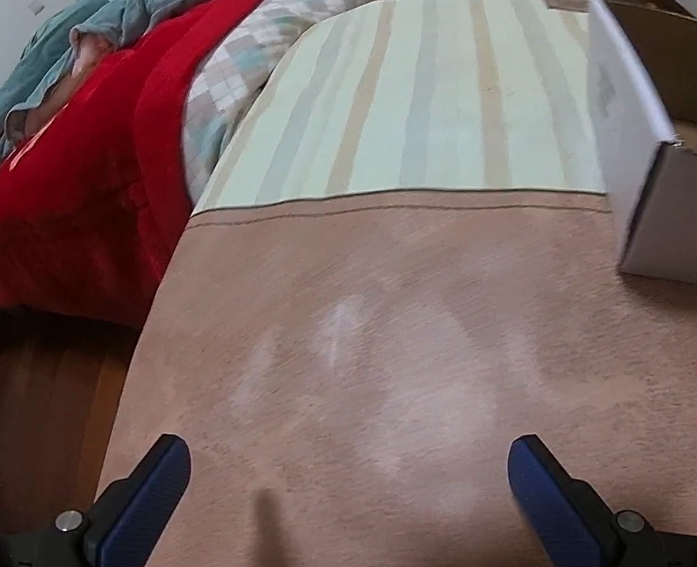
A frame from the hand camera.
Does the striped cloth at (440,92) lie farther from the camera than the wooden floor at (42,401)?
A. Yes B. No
B.
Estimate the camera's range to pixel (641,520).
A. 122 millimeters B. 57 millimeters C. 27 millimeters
B.
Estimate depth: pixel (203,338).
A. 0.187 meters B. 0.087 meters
A.
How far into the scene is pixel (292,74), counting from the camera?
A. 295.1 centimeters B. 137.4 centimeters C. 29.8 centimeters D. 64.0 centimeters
C.
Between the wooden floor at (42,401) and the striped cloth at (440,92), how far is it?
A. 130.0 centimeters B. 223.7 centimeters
A.
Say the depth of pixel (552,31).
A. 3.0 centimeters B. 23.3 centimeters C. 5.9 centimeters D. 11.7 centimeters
B.
